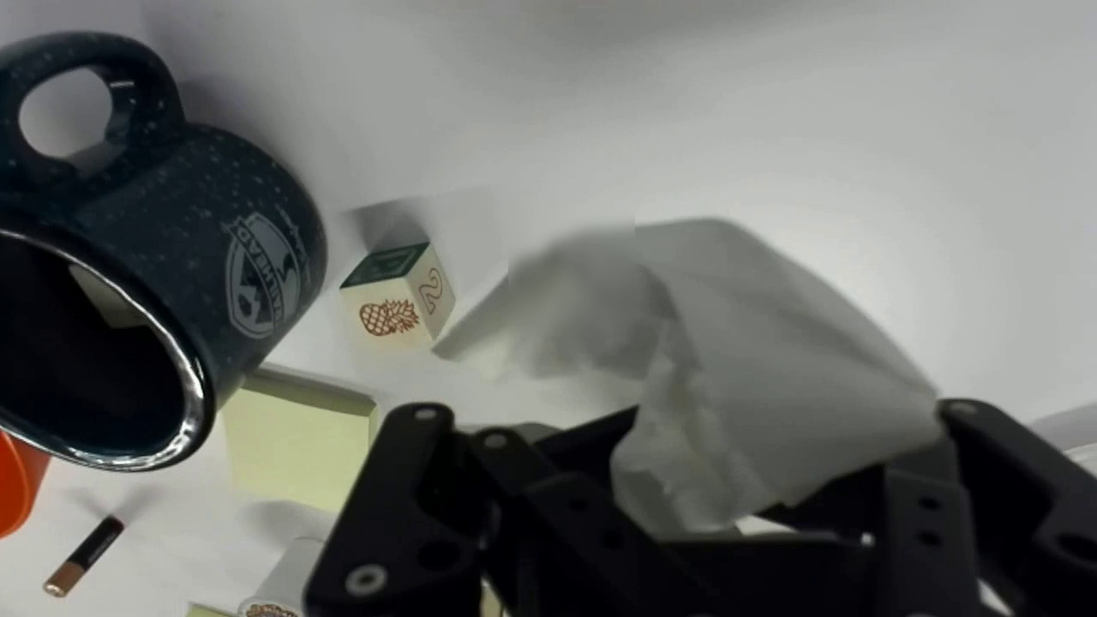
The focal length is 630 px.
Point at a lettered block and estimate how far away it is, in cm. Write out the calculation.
Location: (398, 292)
Edges: (346, 310), (452, 289)
Span in pixels = √((452 − 346)² + (310 − 289)²) = 108 px
Actual span ≈ 4.3 cm
Distance from the camera = focal length × actual span / span in pixels = 630 × 4.3 / 108 = 25.1 cm
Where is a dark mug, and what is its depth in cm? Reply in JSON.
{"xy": [161, 230], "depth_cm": 19.1}
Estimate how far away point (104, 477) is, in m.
0.389
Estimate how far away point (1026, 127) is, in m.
0.200
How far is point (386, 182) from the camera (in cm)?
24.7
